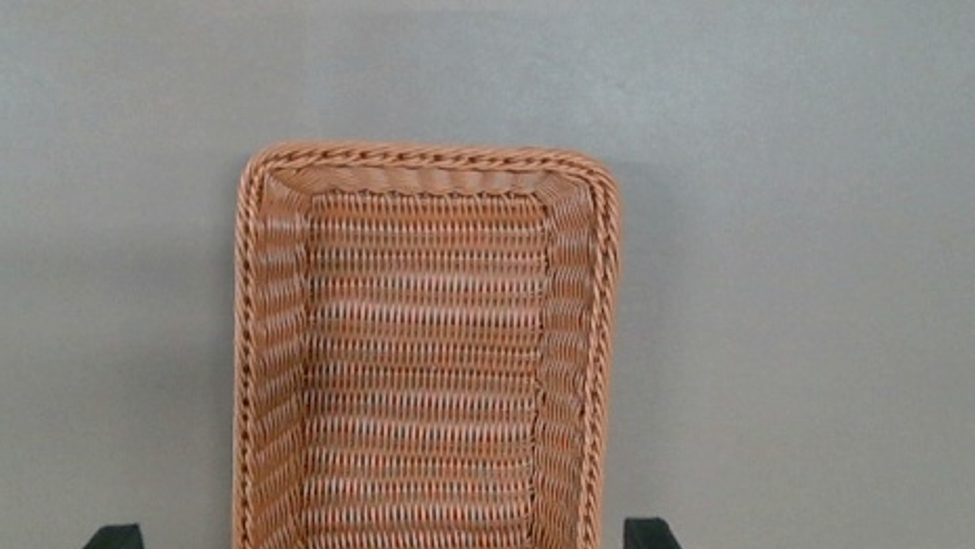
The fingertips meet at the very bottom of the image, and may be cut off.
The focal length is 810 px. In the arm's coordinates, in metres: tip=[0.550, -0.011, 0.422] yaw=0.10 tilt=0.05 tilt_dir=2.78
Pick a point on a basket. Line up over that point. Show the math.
Basket: pixel (250, 405)
Spot straight below the gripper: (444, 269)
Offset right in the picture ≈ -0.128 m
Offset up in the picture ≈ -0.083 m
Picture right, in the arm's axes = (cos(yaw), sin(yaw)) = (cos(0.10), sin(0.10)) = (0.995, 0.100)
Picture up, in the arm's axes = (-sin(yaw), cos(yaw)) = (-0.100, 0.995)
Move = offset right × picture right + offset up × picture up = -0.128 × (0.995, 0.100) + (-0.083) × (-0.100, 0.995) = (-0.119, -0.095) m
Target = tip + move = (0.550, -0.011) + (-0.119, -0.095) = (0.431, -0.106) m
Distance to move = √((-0.119)² + (-0.095)²) = 0.152 m
Lined up already (within 0.02 m)? 0.152 ≥ 0.02, so no
